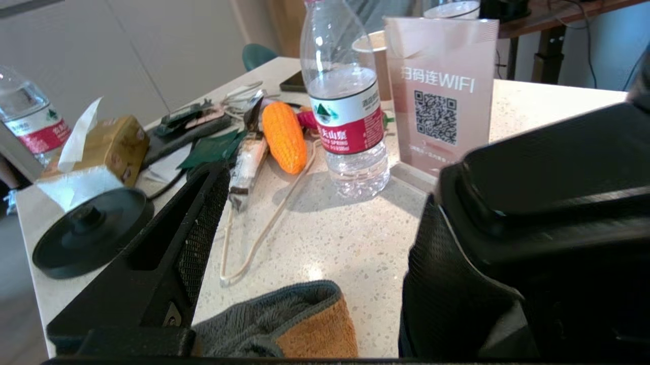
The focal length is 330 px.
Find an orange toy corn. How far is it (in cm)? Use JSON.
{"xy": [285, 136], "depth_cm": 40.8}
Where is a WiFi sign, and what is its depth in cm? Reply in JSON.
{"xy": [440, 91], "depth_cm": 26.9}
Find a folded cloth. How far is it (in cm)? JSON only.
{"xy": [290, 329], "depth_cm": 20.8}
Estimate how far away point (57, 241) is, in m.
0.39
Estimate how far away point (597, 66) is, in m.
1.29
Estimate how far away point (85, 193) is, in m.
0.45
